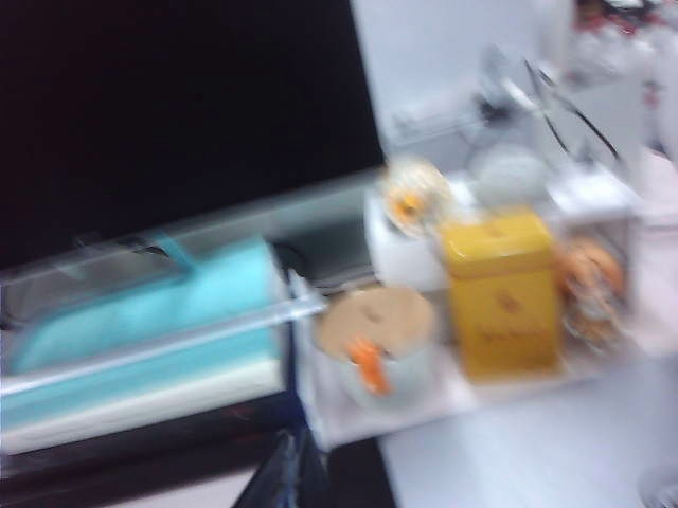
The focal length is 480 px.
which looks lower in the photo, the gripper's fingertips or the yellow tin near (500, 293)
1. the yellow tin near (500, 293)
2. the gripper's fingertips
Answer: 2.
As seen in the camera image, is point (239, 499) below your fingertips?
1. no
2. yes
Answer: 2.
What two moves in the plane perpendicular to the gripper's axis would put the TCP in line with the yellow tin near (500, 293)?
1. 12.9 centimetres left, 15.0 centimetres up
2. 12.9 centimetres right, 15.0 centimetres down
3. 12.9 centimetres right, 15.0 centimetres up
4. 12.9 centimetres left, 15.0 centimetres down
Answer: 2.
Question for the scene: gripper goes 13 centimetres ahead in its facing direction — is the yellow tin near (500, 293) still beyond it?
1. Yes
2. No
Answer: 1.
